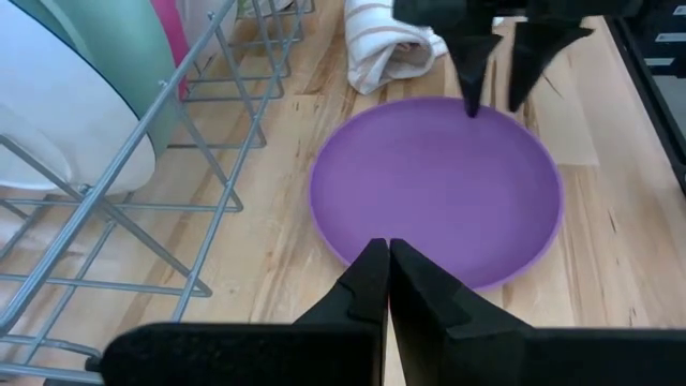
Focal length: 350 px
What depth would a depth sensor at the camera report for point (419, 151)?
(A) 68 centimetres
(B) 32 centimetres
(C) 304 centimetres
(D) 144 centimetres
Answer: (B)
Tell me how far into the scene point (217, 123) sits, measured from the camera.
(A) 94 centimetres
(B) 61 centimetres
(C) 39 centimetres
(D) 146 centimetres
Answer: (C)
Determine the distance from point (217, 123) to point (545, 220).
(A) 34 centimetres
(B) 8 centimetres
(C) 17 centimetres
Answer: (A)
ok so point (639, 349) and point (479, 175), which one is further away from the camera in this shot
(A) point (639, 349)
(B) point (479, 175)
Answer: (B)
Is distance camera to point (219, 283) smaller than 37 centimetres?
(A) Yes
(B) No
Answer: (A)
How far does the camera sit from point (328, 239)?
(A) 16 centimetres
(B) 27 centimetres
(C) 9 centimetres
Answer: (B)
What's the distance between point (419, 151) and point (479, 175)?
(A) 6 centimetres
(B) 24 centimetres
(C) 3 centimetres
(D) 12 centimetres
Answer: (A)
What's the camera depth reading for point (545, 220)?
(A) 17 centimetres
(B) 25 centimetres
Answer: (B)
